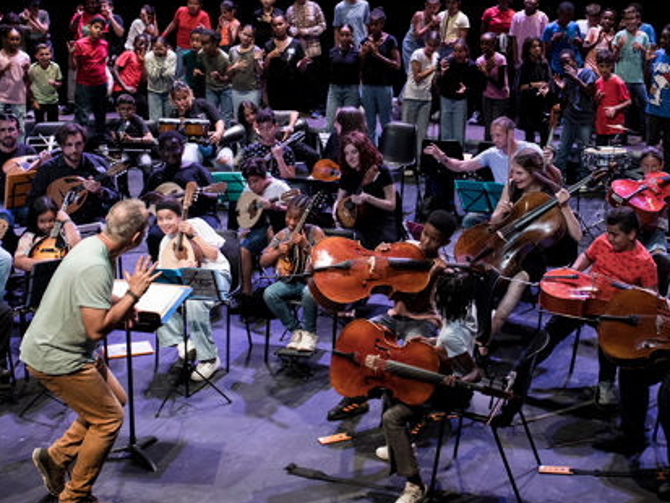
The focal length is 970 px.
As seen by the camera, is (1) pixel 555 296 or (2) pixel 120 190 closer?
(1) pixel 555 296

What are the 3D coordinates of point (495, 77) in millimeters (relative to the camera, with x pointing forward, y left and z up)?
(11098, -1855, 2019)

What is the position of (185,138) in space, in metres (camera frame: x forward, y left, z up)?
(10.75, 1.60, 1.23)

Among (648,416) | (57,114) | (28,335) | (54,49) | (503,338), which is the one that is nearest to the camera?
(28,335)

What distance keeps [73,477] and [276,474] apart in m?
1.08

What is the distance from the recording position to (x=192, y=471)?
5570 millimetres

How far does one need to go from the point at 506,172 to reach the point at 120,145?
180 inches

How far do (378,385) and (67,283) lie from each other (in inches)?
63.4

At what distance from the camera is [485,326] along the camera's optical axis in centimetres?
595

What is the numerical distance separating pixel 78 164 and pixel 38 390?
8.59 feet

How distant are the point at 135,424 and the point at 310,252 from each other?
5.37 feet

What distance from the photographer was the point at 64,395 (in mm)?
4946

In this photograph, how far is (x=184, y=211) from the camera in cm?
724

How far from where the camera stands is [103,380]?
5.02 m

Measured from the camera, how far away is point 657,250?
6649 millimetres

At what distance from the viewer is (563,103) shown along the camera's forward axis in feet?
36.0

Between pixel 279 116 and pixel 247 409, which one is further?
pixel 279 116

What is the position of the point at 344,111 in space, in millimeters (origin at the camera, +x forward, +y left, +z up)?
(8521, -88, 1228)

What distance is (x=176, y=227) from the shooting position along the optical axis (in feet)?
22.9

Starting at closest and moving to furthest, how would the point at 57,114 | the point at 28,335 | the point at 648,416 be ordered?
the point at 28,335 → the point at 648,416 → the point at 57,114

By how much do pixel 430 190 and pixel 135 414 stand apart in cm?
412

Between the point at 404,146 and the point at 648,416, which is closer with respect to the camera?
the point at 648,416

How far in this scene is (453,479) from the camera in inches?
210
